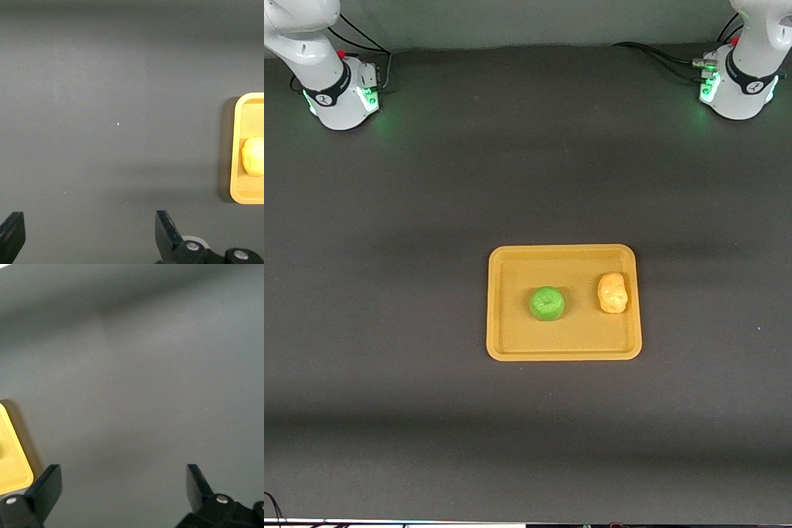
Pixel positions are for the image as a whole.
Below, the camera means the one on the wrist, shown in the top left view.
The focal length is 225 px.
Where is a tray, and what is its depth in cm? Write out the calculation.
Pixel: (241, 193)
Edge pixels: (258, 93), (258, 204)
Apparent size = 204 - 93 = 111 px
Physical size ~ 26.3 cm
Distance = focal length * physical size / apparent size = 225 * 26.3 / 111 = 53.3 cm
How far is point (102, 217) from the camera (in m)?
0.578
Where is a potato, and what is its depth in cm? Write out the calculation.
Pixel: (257, 155)
Edge pixels: (257, 136), (257, 176)
Apparent size = 176 - 136 = 40 px
Physical size ~ 9.1 cm
Distance = focal length * physical size / apparent size = 225 * 9.1 / 40 = 51.2 cm
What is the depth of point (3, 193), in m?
0.578
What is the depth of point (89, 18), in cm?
51.9
